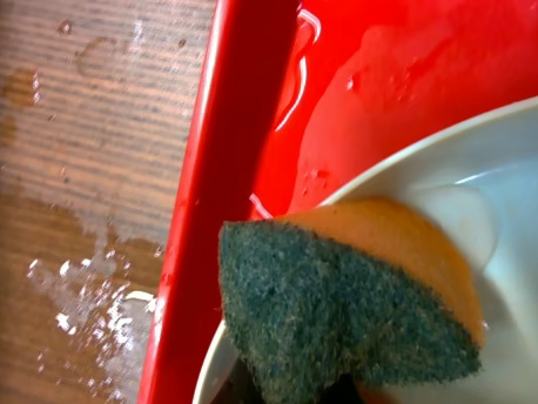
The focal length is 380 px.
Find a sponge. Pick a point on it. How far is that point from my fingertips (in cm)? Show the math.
Where the fingertips would meet: pixel (287, 347), depth ≈ 9.5 cm
Sponge: pixel (350, 297), depth ≈ 6.5 cm
Forward = object depth − fingertip depth = 6.5 − 9.5 = -3.0 cm
Right of the fingertips ≈ 1.1 cm
Down from the fingertips ≈ -1.9 cm
Total distance = √(forward² + right² + down²) = √((-3.0)² + 1.1² + (-1.9)²) = 3.7 cm
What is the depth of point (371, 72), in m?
0.089
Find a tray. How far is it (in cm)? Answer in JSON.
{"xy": [340, 76], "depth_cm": 9.1}
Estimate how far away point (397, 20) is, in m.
0.086
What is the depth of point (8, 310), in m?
0.128
